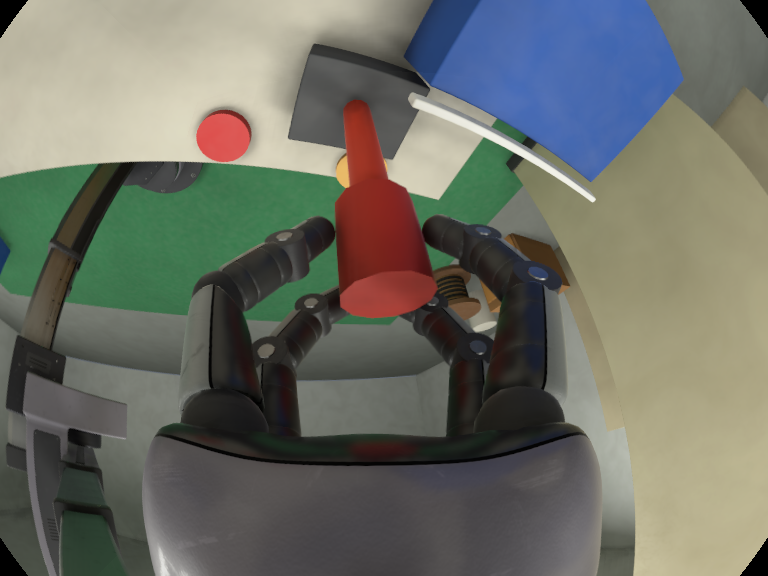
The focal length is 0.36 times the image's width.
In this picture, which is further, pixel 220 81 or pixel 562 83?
pixel 220 81

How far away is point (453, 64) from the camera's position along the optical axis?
0.430 feet

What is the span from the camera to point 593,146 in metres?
0.19

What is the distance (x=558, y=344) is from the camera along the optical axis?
0.176ft

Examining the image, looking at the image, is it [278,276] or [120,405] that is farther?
[120,405]

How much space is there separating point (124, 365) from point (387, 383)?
18.731 feet

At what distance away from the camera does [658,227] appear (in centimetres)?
59.3

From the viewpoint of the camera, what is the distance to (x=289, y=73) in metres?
0.19

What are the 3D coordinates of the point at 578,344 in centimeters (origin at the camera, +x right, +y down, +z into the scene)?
(237.6, 69.0, 274.4)

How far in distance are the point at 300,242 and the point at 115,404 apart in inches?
28.54

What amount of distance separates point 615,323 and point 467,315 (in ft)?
4.93

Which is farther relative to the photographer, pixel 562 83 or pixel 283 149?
pixel 283 149

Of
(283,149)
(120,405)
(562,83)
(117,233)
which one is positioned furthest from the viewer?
(117,233)

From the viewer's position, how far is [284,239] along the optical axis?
9.8cm

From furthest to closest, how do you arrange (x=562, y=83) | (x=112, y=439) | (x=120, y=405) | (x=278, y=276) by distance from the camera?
1. (x=112, y=439)
2. (x=120, y=405)
3. (x=562, y=83)
4. (x=278, y=276)

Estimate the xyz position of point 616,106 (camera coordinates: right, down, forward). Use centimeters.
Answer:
(20.7, -16.2, 14.4)

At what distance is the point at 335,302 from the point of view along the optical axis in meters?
0.13

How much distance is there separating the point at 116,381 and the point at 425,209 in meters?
6.44

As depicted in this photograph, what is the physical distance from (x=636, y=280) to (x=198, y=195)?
1968 mm

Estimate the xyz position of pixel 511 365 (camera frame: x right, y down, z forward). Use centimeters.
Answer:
(2.6, 1.6, 5.1)

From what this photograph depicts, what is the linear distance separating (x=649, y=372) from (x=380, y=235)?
1.07m

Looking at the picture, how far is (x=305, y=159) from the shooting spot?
27.6 cm

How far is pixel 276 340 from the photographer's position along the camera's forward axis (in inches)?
4.13
